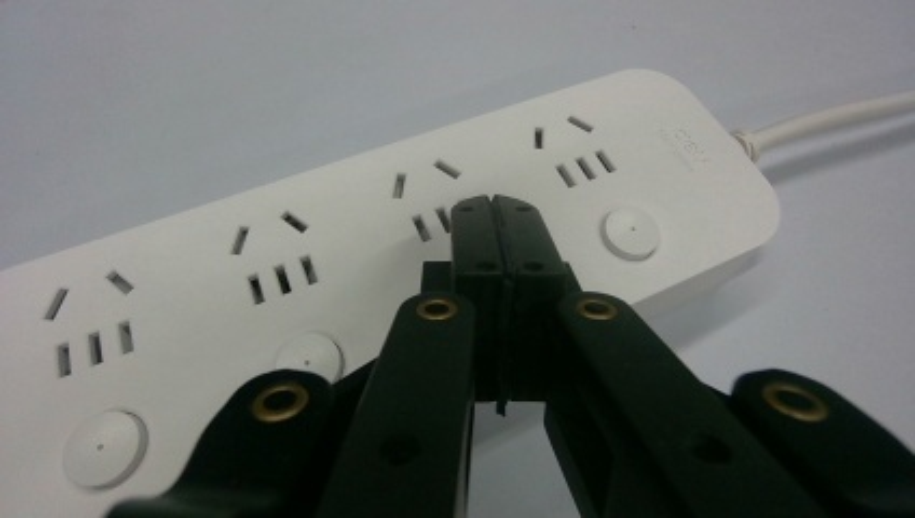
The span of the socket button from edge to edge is 15 mm.
